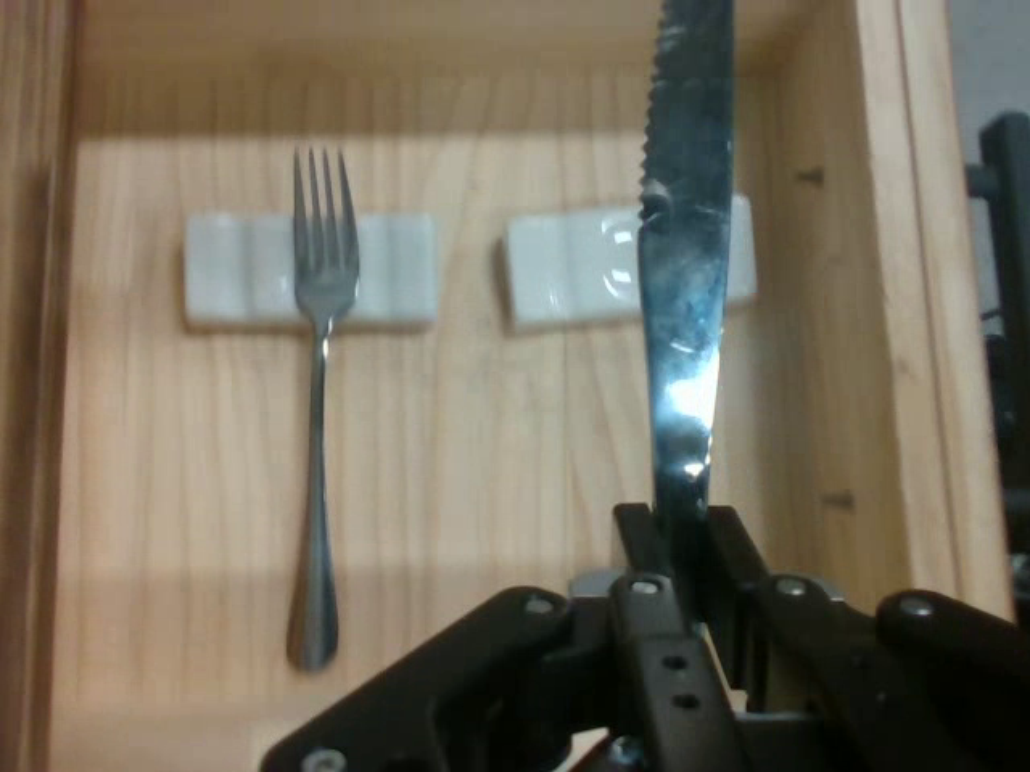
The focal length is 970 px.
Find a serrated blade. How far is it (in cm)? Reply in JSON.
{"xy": [688, 151], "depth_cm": 16.8}
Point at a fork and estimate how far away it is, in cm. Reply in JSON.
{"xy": [324, 240], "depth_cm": 41.2}
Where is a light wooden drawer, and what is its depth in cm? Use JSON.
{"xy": [488, 446], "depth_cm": 42.1}
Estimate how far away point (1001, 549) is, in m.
0.325
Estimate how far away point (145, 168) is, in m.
0.440
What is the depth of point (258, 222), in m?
0.414
